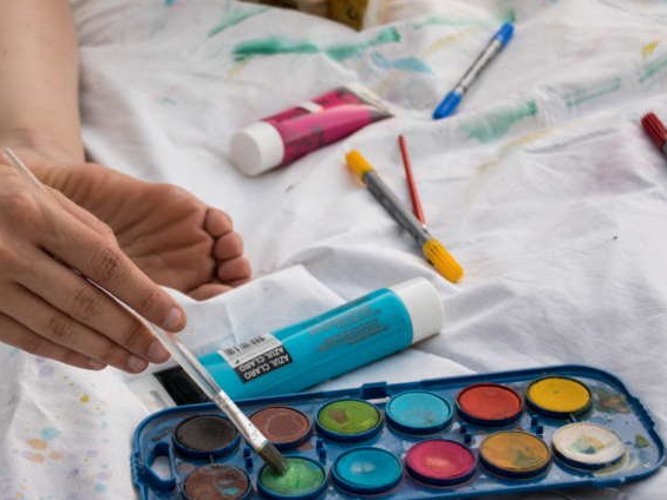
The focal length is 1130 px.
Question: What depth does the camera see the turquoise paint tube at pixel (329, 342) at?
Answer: Roughly 45.5cm

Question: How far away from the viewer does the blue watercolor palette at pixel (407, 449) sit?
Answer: Roughly 41.0cm

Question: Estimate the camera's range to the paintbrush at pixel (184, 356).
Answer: Roughly 40.9cm

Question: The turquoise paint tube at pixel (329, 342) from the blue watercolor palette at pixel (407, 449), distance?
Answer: Roughly 6.2cm

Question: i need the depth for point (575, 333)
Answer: Roughly 45.1cm

